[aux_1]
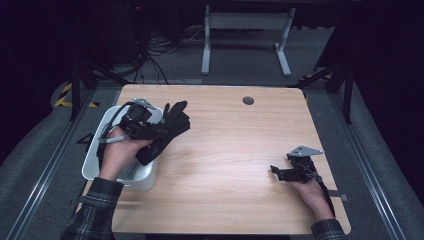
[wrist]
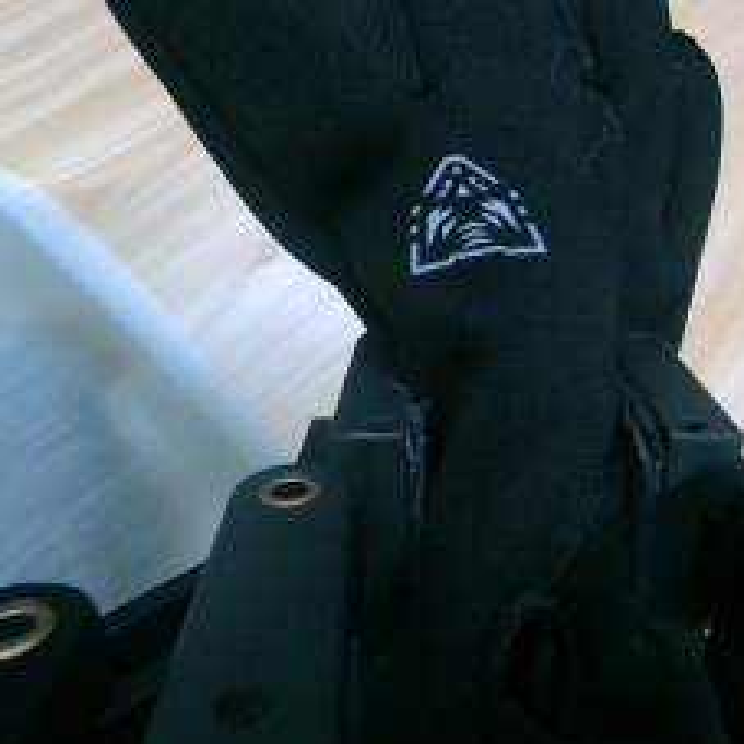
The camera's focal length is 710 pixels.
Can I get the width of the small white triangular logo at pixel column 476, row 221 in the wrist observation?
15 mm
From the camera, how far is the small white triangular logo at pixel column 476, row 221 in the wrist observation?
95 mm
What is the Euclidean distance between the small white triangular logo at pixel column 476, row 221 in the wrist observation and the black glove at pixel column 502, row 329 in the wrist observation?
16 mm
